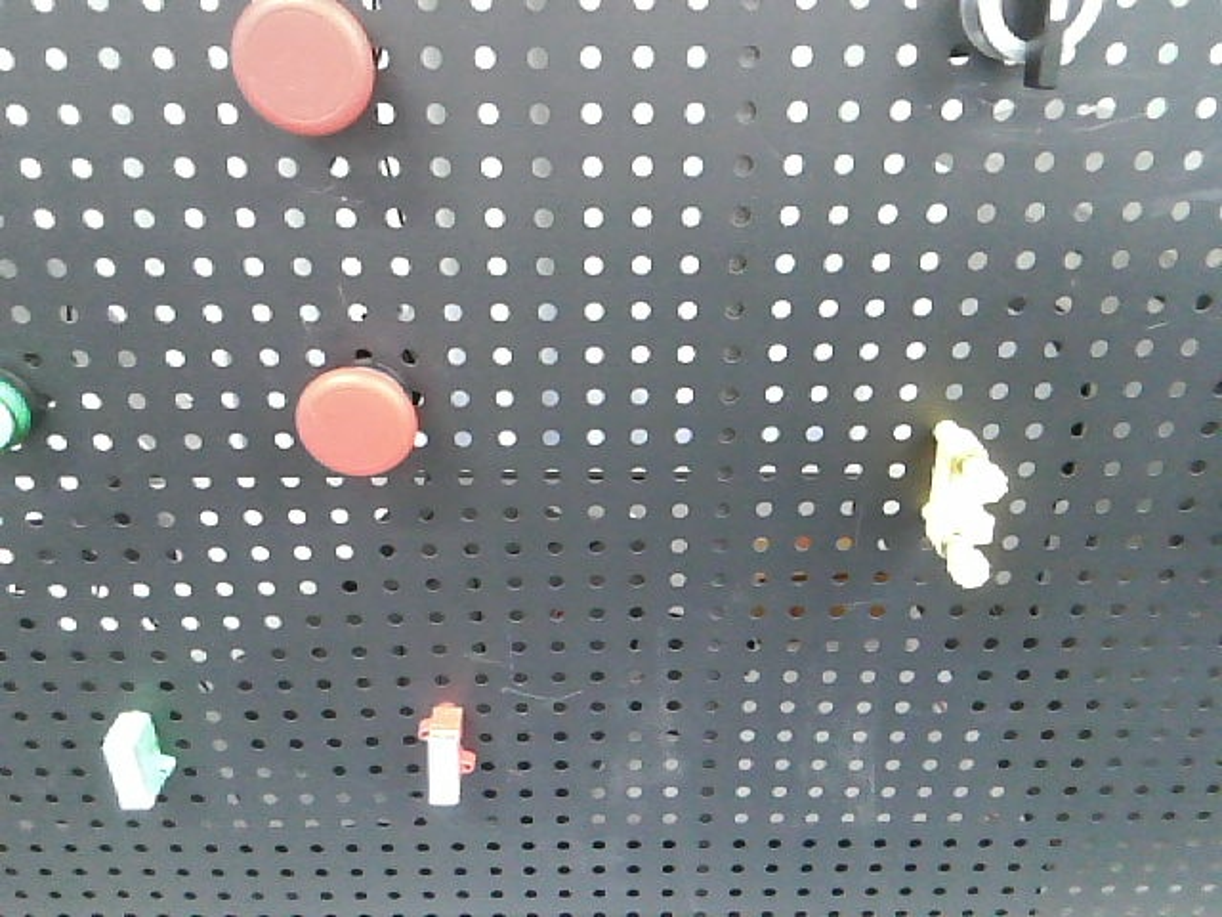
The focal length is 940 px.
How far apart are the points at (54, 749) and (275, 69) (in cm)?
30.7
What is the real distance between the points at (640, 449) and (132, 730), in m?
0.239
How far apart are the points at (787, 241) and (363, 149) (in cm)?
13.9
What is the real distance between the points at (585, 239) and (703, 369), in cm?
6.1
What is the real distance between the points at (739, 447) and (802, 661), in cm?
10.3
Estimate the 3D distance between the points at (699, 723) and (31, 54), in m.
0.336
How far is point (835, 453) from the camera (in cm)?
34.3
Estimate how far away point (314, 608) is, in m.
0.369
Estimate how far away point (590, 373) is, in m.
0.329
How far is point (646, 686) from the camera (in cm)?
39.2
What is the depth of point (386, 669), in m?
0.384
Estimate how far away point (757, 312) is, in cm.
31.9
